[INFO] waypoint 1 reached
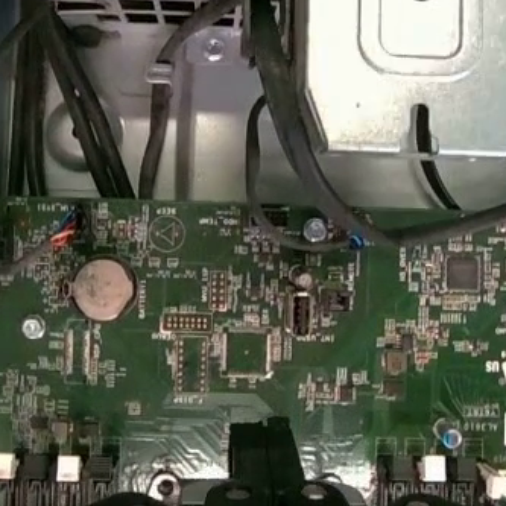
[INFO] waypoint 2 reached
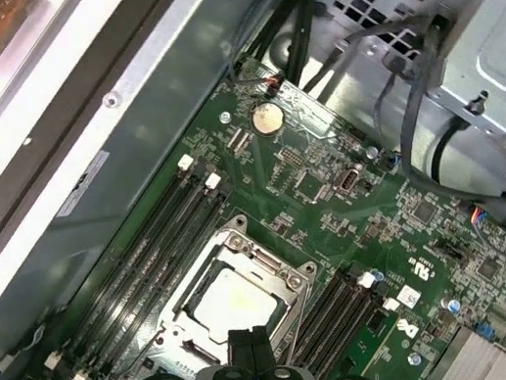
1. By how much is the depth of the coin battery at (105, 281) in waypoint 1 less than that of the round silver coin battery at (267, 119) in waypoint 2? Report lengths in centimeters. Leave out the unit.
5.4
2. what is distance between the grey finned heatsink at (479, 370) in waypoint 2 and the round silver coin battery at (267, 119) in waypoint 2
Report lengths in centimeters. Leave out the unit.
21.2
